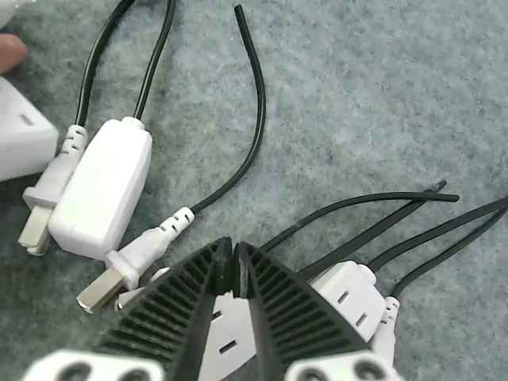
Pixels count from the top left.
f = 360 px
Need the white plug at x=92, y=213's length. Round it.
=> 6 centimetres
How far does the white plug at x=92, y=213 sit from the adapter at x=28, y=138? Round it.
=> 4 centimetres
